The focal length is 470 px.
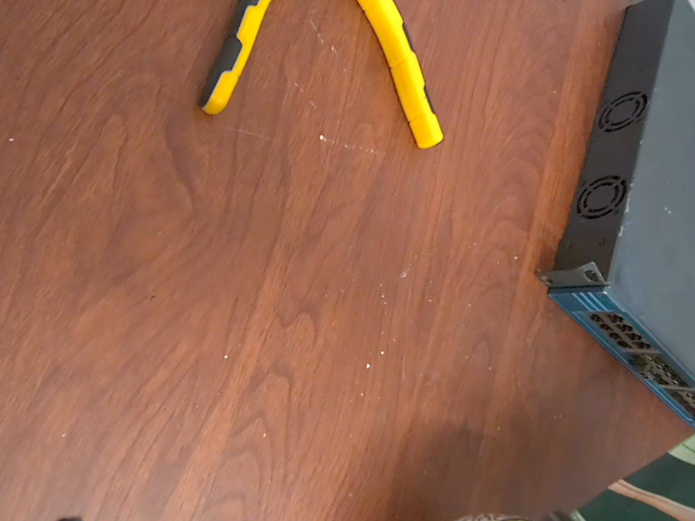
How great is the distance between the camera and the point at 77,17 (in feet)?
0.645

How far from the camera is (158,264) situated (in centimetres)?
20.8

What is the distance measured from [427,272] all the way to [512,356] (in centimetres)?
9.4

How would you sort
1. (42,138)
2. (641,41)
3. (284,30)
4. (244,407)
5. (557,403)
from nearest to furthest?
(42,138) → (244,407) → (284,30) → (557,403) → (641,41)

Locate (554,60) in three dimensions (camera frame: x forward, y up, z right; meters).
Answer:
(0.398, 0.153, 0.168)

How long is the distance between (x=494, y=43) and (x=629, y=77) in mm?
144

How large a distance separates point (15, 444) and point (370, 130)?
22.7 cm

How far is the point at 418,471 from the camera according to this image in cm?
28.2

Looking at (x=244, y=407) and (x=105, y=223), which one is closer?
(x=105, y=223)

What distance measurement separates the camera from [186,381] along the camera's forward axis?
0.211 meters

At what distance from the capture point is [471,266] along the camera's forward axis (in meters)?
0.323

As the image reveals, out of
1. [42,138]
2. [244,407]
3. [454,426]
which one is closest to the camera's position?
[42,138]

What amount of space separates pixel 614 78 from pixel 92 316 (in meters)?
0.449

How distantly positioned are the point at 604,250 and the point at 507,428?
137 millimetres

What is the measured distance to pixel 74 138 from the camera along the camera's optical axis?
192 millimetres

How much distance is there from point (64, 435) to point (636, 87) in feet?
1.516

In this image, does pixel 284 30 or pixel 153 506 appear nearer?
pixel 153 506

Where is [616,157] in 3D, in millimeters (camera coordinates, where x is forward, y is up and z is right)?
(383, 75, 209)

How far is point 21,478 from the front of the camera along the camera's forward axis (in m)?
0.172

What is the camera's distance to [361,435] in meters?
0.261

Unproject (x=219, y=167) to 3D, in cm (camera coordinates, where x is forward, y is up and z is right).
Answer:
(22.7, 4.2, -6.4)

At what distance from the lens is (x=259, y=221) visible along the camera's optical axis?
23.7 centimetres

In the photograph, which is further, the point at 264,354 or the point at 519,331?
the point at 519,331
